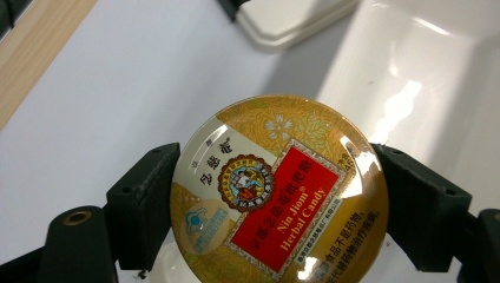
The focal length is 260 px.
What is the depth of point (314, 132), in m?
0.068
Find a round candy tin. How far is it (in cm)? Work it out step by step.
Pixel: (280, 205)
Edge pixels: (172, 188), (386, 188)
Apparent span = 386 - 172 = 214 px
Physical span ≈ 5.8 cm
Depth = focal length × physical span / apparent span = 260 × 5.8 / 214 = 7.0 cm
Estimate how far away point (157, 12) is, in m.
0.301
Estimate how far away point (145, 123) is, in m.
0.279
